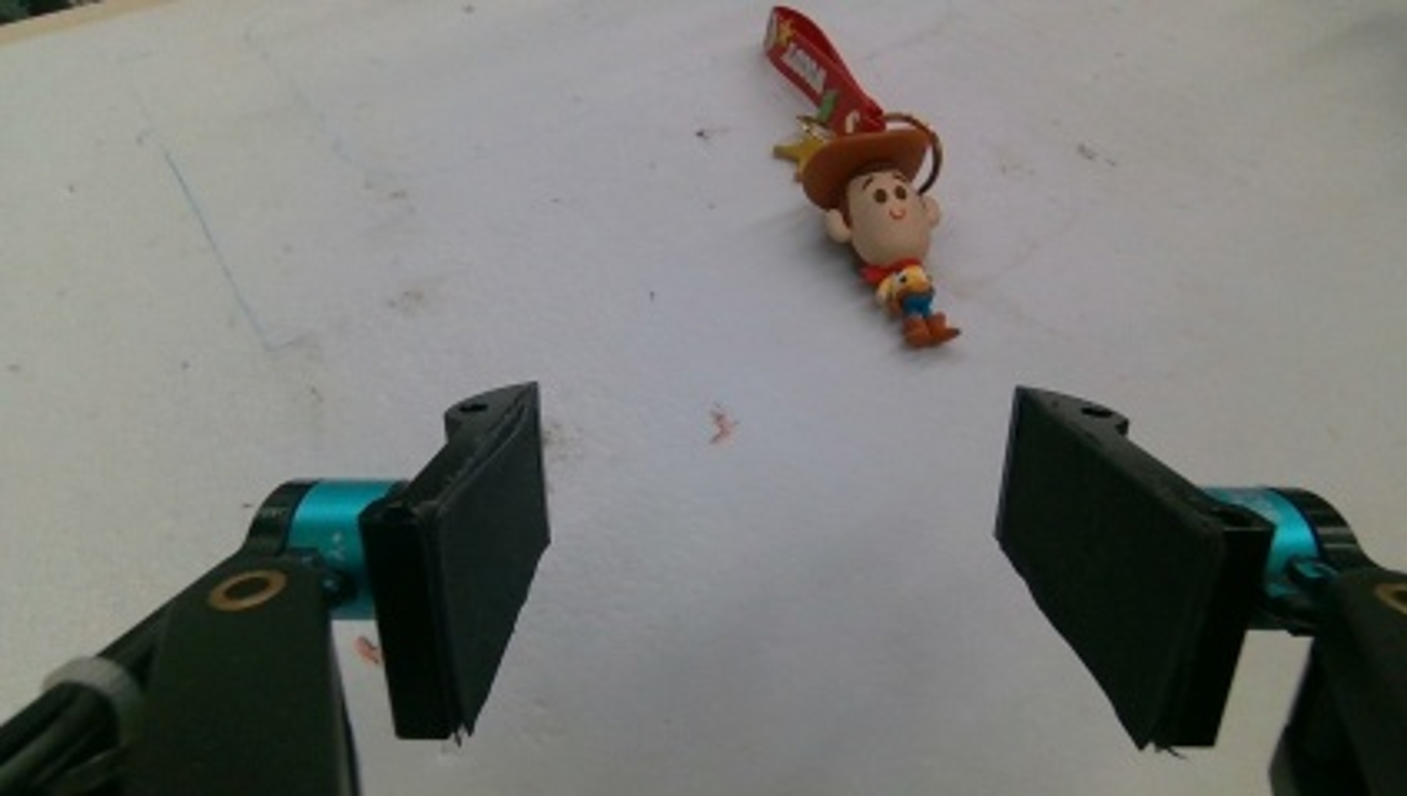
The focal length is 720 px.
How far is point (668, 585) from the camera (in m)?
0.167
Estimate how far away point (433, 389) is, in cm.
20.2
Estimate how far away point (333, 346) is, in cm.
21.1
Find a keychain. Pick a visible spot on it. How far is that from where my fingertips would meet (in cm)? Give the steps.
Where the fingertips would meet: at (765, 445), depth ≈ 11.4 cm
Keychain: at (861, 147), depth ≈ 21.9 cm
Ahead = object depth − fingertip depth = 21.9 − 11.4 = 10.5 cm
Right of the fingertips ≈ 3.8 cm
Down from the fingertips ≈ -8.4 cm
Total distance = √(ahead² + right² + down²) = √(10.5² + 3.8² + (-8.4)²) = 14.0 cm
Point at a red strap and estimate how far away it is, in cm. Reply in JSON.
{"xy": [804, 58], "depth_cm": 27.8}
